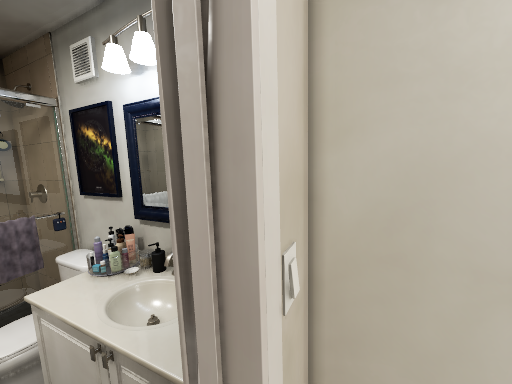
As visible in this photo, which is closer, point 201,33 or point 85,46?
point 201,33

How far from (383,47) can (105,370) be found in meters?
1.387

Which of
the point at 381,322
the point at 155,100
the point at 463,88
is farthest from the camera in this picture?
the point at 155,100

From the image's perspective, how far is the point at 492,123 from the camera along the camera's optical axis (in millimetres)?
386

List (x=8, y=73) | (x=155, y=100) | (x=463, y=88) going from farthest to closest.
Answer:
(x=8, y=73)
(x=155, y=100)
(x=463, y=88)

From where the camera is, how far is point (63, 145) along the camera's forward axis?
179.8 cm

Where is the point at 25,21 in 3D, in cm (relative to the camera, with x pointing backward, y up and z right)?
(-155.9, 119.1, -161.0)

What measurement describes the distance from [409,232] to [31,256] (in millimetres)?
2255

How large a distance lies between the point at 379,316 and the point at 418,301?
0.293 feet

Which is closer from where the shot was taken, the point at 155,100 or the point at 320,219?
the point at 320,219

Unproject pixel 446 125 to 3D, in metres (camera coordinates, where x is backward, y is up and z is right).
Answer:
(-0.413, 0.123, 0.353)

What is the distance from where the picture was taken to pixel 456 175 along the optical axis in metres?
0.417

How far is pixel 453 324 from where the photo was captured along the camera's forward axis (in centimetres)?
44.9

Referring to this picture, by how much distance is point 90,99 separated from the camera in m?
1.586

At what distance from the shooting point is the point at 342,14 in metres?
0.463

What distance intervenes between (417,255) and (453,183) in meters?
0.157

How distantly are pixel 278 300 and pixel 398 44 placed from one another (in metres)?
0.515

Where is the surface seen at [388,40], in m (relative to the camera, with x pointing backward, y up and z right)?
(-0.435, 0.295, 0.258)

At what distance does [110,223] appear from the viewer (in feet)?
5.504

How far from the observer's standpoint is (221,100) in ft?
0.858

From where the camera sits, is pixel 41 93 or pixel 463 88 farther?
pixel 41 93

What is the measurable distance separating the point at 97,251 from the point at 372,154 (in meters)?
1.595

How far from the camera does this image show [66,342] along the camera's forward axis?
101.9 cm
